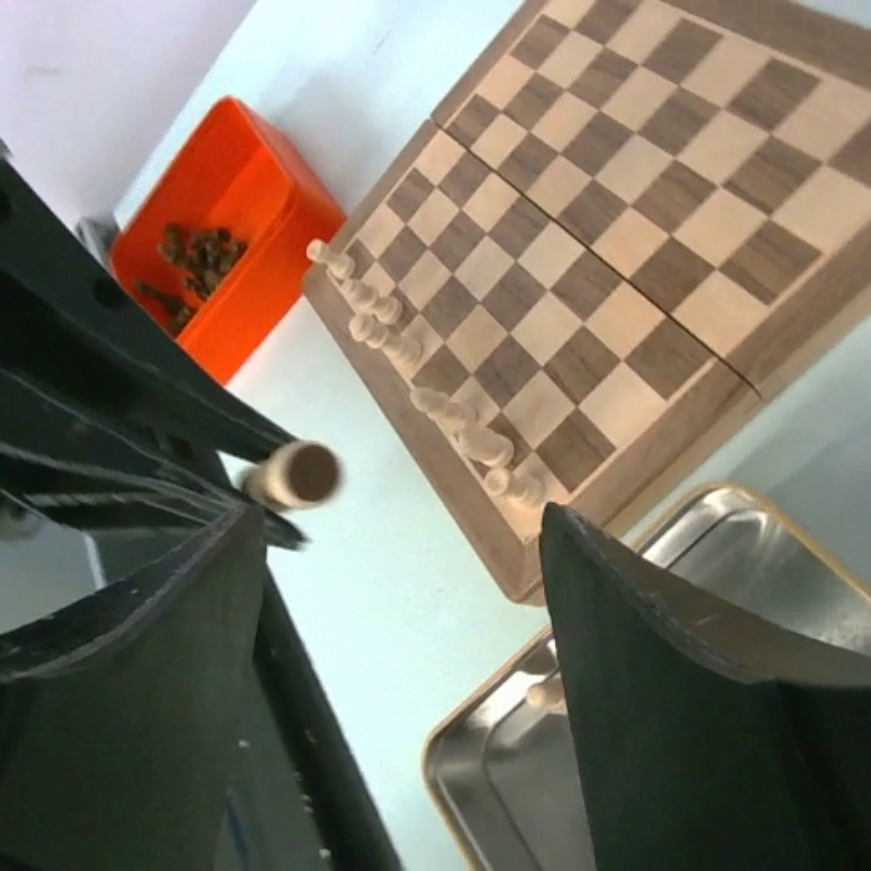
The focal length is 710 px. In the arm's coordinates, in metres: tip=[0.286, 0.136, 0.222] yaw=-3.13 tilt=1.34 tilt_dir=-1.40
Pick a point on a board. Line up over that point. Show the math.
Board: pixel (659, 198)
Spot straight below the gripper: (664, 625)
Offset right in the picture ≈ 0.030 m
Offset up in the picture ≈ 0.198 m
Picture right, in the arm's axes = (cos(yaw), sin(yaw)) = (cos(-3.13), sin(-3.13)) = (-1.000, -0.012)
Picture up, in the arm's axes = (-sin(yaw), cos(yaw)) = (0.012, -1.000)
Move = offset right × picture right + offset up × picture up = 0.030 × (-1.000, -0.012) + 0.198 × (0.012, -1.000) = (-0.028, -0.198) m
Target = tip + move = (0.286, 0.136) + (-0.028, -0.198) = (0.258, -0.062) m
Distance to move = √((-0.028)² + (-0.198)²) = 0.200 m
Lined up before the move (within 0.02 m)? 0.200 ≥ 0.02, so no
